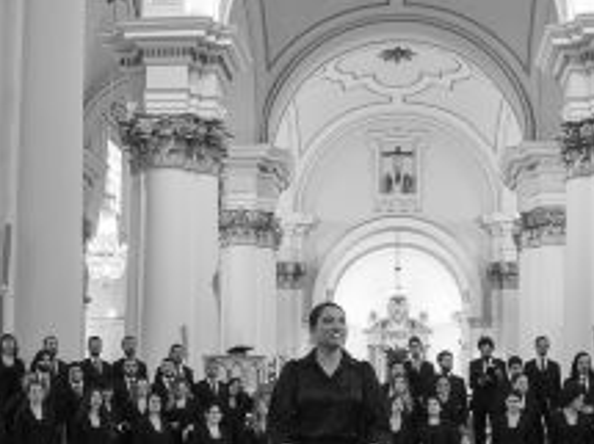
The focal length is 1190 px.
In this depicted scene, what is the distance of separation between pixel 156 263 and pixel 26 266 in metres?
7.99

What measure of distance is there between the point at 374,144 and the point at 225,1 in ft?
63.8

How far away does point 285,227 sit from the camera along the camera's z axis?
3645 cm

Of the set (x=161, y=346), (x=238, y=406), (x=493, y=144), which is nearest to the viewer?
(x=238, y=406)

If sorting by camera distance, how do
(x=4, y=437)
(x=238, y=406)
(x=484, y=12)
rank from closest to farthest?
(x=4, y=437) < (x=238, y=406) < (x=484, y=12)

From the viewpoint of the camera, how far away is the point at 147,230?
737 inches

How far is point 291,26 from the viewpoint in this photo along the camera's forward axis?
25087mm

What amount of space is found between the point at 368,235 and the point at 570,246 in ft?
63.4

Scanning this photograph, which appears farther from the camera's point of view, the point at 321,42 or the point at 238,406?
the point at 321,42

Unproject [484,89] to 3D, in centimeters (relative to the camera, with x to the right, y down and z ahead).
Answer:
(528, -371, 3324)

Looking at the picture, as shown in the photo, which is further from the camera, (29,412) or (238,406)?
(238,406)

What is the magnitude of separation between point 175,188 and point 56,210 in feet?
26.0

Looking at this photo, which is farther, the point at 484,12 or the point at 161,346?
the point at 484,12

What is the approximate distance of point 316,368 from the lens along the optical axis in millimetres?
4803

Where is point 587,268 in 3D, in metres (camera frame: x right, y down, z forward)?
(4.64, 0.75, 18.71)

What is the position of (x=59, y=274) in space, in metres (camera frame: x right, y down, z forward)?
(-2.07, 0.47, 10.58)

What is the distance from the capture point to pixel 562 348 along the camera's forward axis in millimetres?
21272

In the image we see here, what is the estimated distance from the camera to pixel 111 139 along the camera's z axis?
103ft

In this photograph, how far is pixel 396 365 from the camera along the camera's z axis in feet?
38.7

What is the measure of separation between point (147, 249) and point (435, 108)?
60.1ft

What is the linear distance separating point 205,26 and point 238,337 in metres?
8.29

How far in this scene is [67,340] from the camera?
35.3ft

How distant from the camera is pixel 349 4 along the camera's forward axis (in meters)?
25.2
